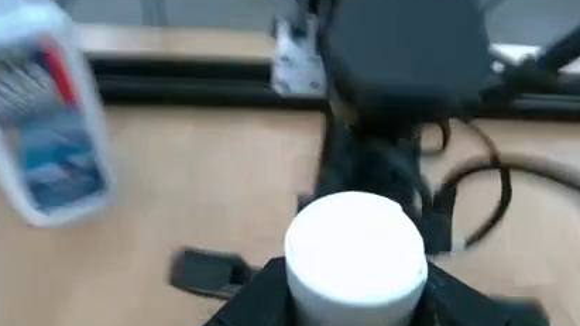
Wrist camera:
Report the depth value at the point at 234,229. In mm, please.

349 mm

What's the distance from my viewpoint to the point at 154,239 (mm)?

339 mm

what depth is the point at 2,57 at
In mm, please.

253 mm

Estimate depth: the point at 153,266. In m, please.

0.320 m

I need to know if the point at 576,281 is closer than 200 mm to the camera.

no

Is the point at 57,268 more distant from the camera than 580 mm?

no

